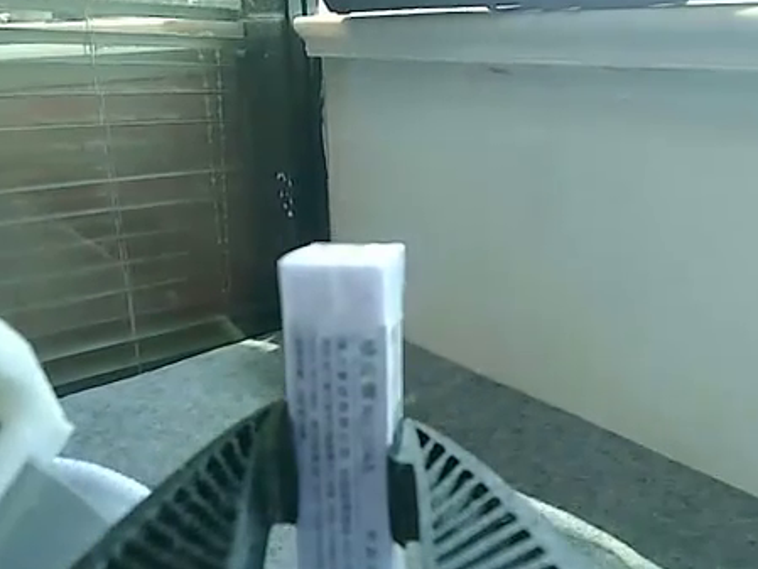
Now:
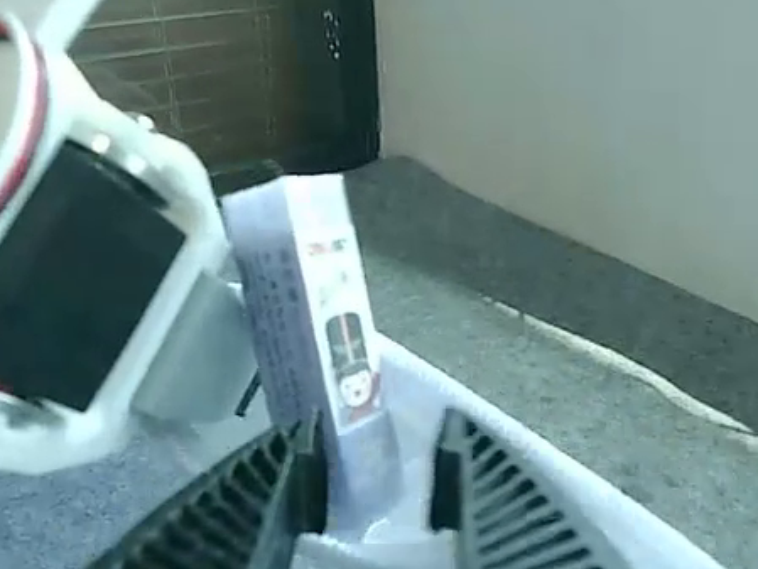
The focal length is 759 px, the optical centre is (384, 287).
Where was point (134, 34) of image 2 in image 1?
[88, 194]
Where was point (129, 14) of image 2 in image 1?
[89, 174]
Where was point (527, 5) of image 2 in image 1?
[471, 167]
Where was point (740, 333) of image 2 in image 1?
[702, 492]
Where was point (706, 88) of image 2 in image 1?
[645, 244]
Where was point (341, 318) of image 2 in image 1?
moved
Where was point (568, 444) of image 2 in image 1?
out of view
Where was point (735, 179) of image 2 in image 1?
[681, 333]
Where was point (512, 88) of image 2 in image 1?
[461, 244]
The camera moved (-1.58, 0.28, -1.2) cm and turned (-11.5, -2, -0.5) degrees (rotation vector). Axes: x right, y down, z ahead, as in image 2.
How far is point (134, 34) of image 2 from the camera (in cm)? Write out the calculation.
Same point in image 1: (88, 194)
Lens distortion: small
Without the rotation = (88, 194) rotated by (11.5, 2, 0.5) degrees = (107, 33)
Disparity in x = 107 - 134 = -27 px
Pixels from centre = 107 - 384 = -277 px
Depth = (focal length × move right - pixels from centre × move ahead) / disparity = (759 × (-1.58) - (-277) × (-1.2)) / (-27) = (-1199.22 - 332.4) / (-27) = -1531.62 / (-27) = 56.7 cm
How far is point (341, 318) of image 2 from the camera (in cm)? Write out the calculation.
Same point in image 1: it moved, so can't triangulate
Estimated depth ≈ 13.8 cm
